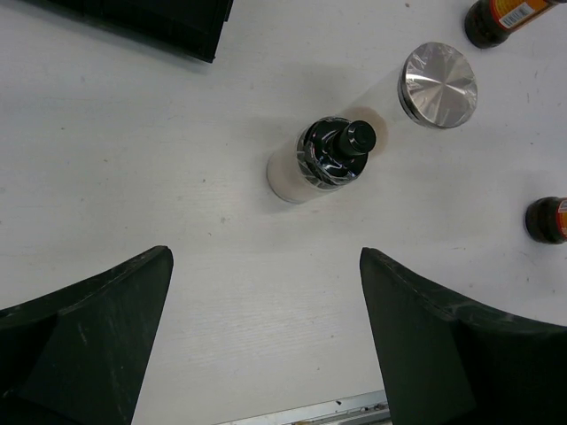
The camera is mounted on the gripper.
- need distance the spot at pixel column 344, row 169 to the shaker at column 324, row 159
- 1.9 cm
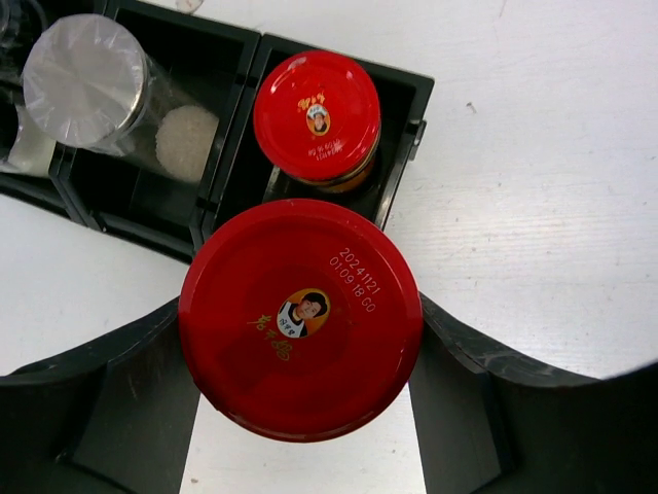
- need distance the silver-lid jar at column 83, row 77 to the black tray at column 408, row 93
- 19.0 cm
